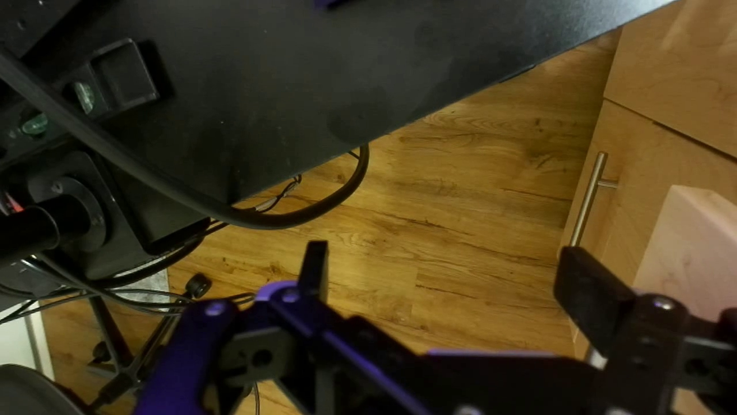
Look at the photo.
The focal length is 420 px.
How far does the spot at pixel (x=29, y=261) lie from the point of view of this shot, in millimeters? 307 mm
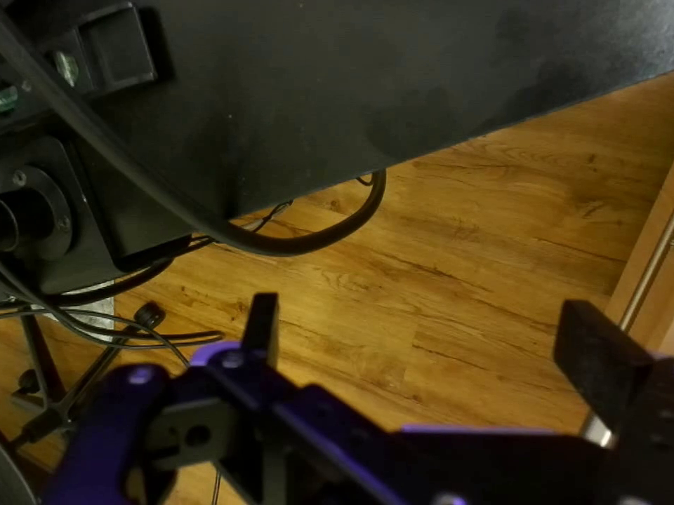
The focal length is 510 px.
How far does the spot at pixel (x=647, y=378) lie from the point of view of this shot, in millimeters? 122 mm
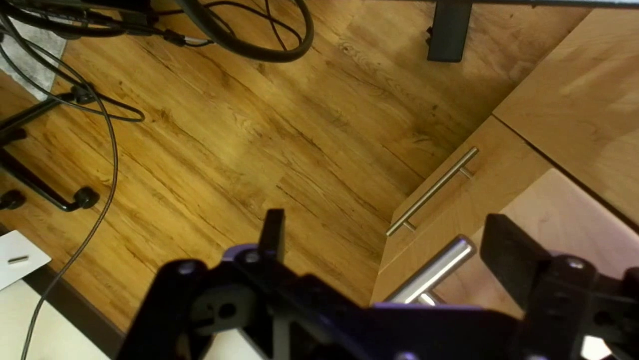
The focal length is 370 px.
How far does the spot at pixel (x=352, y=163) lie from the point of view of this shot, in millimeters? 977 mm
